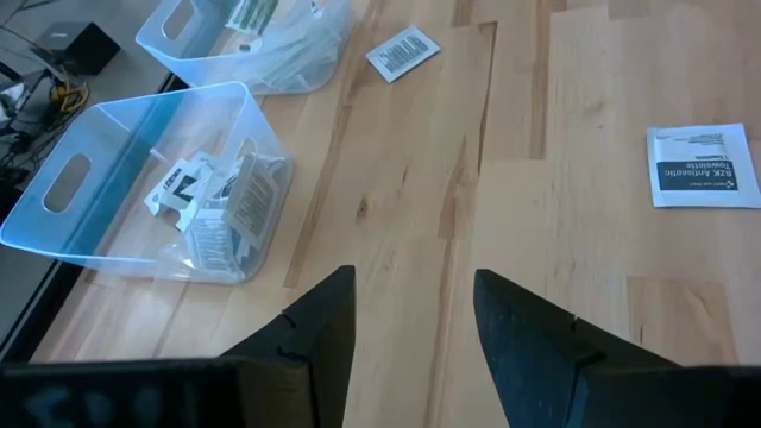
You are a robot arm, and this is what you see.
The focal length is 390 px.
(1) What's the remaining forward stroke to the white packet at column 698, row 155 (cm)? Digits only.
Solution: 13.1
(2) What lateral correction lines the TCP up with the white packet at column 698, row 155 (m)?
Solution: 0.178 right
